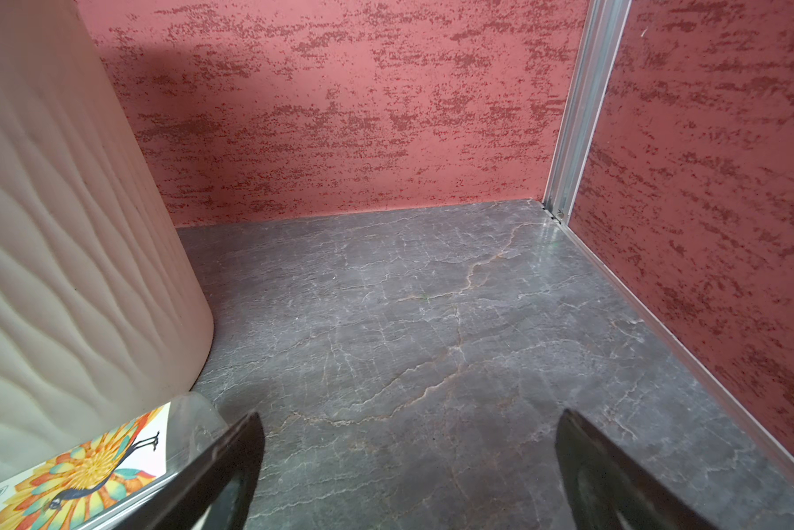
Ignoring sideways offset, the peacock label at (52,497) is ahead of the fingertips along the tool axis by 1 centimeter.
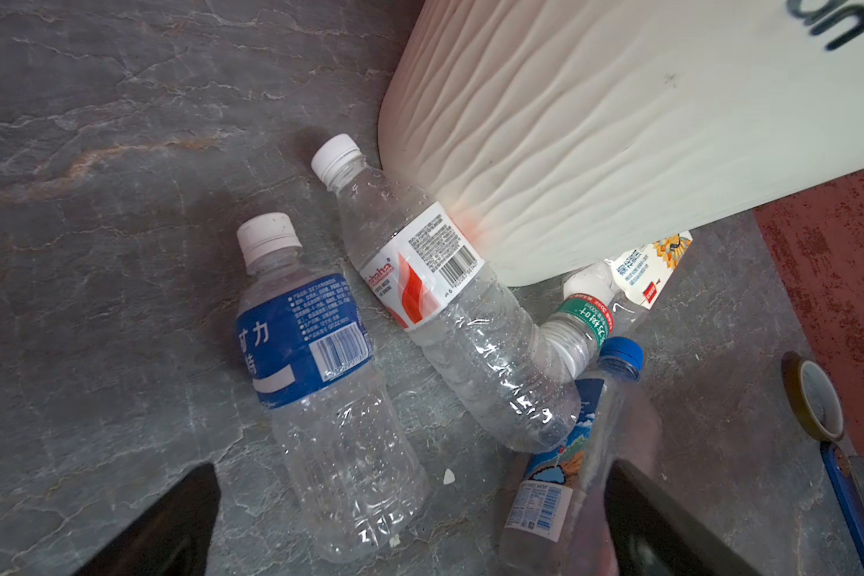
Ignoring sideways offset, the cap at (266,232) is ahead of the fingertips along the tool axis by 13 centimeters.
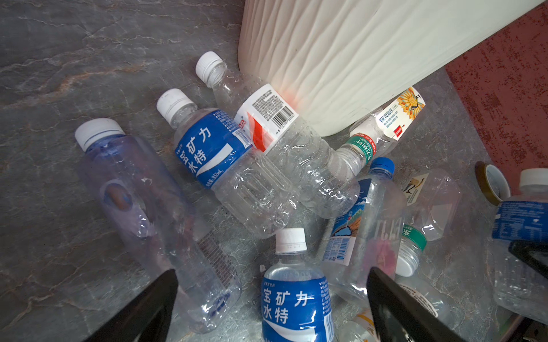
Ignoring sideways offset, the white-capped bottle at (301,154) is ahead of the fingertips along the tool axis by 13 centimeters.
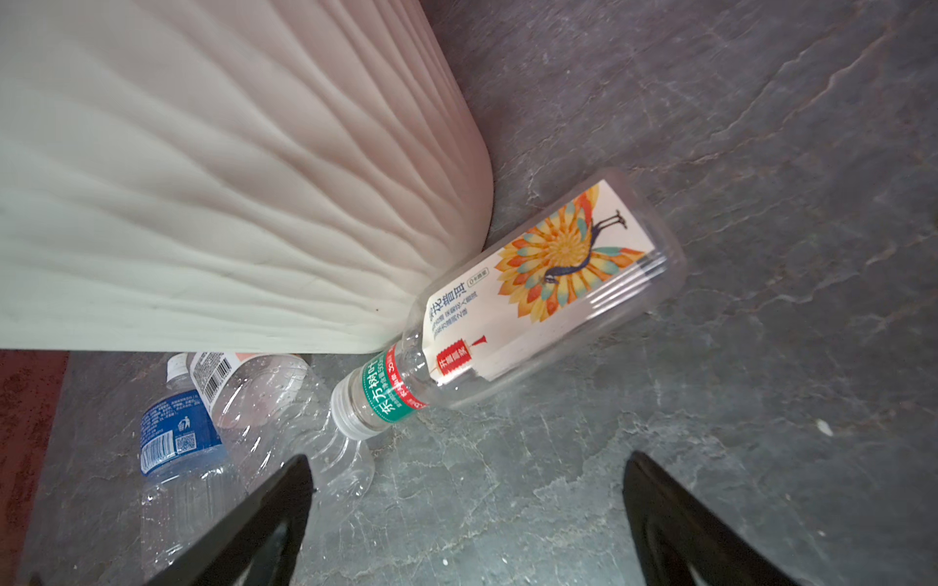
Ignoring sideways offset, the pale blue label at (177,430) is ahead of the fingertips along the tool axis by 12 centimeters.
